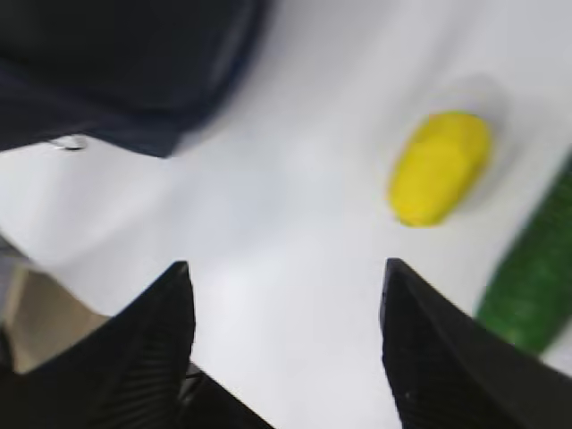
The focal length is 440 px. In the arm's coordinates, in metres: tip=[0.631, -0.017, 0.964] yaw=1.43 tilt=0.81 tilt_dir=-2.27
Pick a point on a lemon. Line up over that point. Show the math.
Lemon: at (439, 167)
Spot straight below the gripper: (485, 231)
Error right in the picture ≈ -0.010 m
Error up in the picture ≈ 0.037 m
Picture right, in the arm's axes = (cos(yaw), sin(yaw)) = (cos(1.43), sin(1.43)) = (0.140, 0.990)
Picture up, in the arm's axes = (-sin(yaw), cos(yaw)) = (-0.990, 0.140)
Move = error right × picture right + error up × picture up = -0.010 × (0.140, 0.990) + 0.037 × (-0.990, 0.140) = (-0.038, -0.005) m
New position = tip + move = (0.631, -0.017) + (-0.038, -0.005) = (0.593, -0.022) m
Distance to move = √((-0.038)² + (-0.005)²) = 0.038 m
Lined up before moving (within 0.02 m)? 0.038 ≥ 0.02, so no
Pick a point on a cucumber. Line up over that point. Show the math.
Cucumber: at (534, 285)
Spot straight below the gripper: (485, 231)
Error right in the picture ≈ 0.033 m
Error up in the picture ≈ -0.021 m
Picture right, in the arm's axes = (cos(yaw), sin(yaw)) = (cos(1.43), sin(1.43)) = (0.140, 0.990)
Picture up, in the arm's axes = (-sin(yaw), cos(yaw)) = (-0.990, 0.140)
Move = error right × picture right + error up × picture up = 0.033 × (0.140, 0.990) + (-0.021) × (-0.990, 0.140) = (0.025, 0.030) m
New position = tip + move = (0.631, -0.017) + (0.025, 0.030) = (0.656, 0.013) m
Distance to move = √(0.025² + 0.030²) = 0.039 m
Lined up before moving (within 0.02 m)? 0.039 ≥ 0.02, so no
